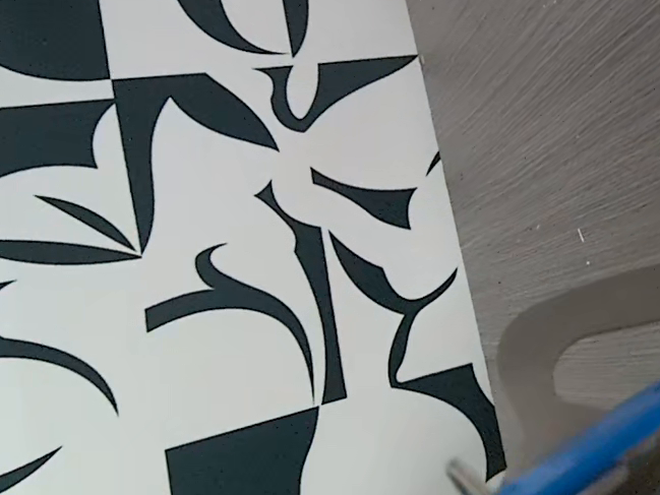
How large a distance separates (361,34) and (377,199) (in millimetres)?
177

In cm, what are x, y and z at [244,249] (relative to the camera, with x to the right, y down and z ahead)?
(-7.4, 0.0, 72.3)

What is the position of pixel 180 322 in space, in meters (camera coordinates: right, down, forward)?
(-0.126, 0.062, 0.706)

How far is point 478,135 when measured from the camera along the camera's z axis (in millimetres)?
585

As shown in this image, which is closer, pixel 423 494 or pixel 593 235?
pixel 593 235

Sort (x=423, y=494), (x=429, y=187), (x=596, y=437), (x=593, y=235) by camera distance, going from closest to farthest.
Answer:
1. (x=596, y=437)
2. (x=593, y=235)
3. (x=423, y=494)
4. (x=429, y=187)

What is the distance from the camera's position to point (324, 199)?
74.0cm

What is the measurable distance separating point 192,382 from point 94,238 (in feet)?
0.499

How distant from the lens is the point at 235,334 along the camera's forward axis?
710 mm

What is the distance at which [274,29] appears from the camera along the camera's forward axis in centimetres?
75.8

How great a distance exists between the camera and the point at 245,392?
0.705 meters

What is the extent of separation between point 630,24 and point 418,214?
16.58 inches

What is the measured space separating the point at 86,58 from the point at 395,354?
399 millimetres

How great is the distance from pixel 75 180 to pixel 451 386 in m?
0.401

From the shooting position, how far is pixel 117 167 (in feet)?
2.365

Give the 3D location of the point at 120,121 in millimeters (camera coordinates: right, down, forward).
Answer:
(-187, -116, 728)

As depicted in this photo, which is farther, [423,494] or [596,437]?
[423,494]

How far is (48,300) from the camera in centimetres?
69.7

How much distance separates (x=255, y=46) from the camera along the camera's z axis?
0.754 m

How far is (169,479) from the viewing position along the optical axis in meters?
0.687

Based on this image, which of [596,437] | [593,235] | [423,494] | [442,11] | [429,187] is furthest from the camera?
[429,187]

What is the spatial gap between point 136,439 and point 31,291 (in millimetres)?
152
